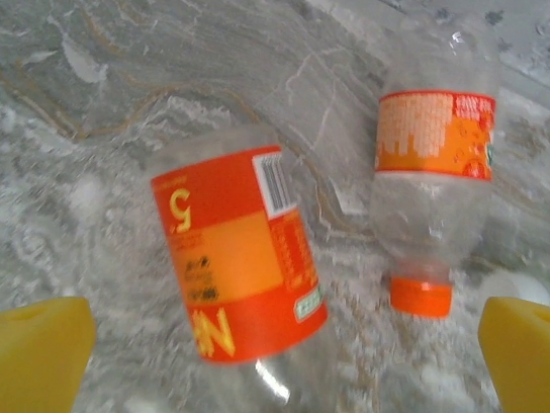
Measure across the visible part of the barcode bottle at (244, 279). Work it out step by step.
Actual span ≈ 5.3 cm
Opposite edges: (182, 298), (312, 260)
Apparent span = sqrt((312 - 182)^2 + (298 - 260)^2) = 135 px
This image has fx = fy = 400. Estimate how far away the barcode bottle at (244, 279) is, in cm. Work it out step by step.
Distance = focal length * actual span / apparent span = 400 * 5.3 / 135 = 15.7 cm
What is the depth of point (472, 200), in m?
0.194
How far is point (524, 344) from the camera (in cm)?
7.7
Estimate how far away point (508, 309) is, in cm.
8.2
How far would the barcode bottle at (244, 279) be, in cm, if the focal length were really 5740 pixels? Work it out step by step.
Distance = focal length * actual span / apparent span = 5740 * 5.3 / 135 = 225.3 cm
